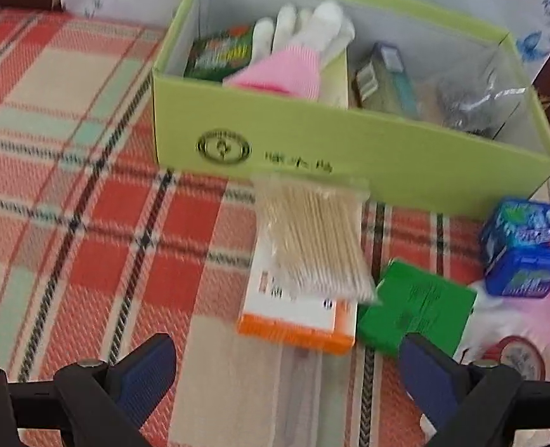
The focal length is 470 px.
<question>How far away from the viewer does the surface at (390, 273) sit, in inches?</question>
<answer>About 11.7 inches.</answer>
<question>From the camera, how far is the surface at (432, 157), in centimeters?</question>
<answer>I'd say 29.4 centimeters.</answer>
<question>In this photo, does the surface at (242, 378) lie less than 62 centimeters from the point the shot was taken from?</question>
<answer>Yes.</answer>
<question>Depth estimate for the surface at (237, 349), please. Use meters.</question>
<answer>0.274 meters or so.</answer>
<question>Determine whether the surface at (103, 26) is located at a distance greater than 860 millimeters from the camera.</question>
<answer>No.</answer>
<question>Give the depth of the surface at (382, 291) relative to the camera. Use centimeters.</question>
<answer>I'd estimate 28.8 centimeters.</answer>
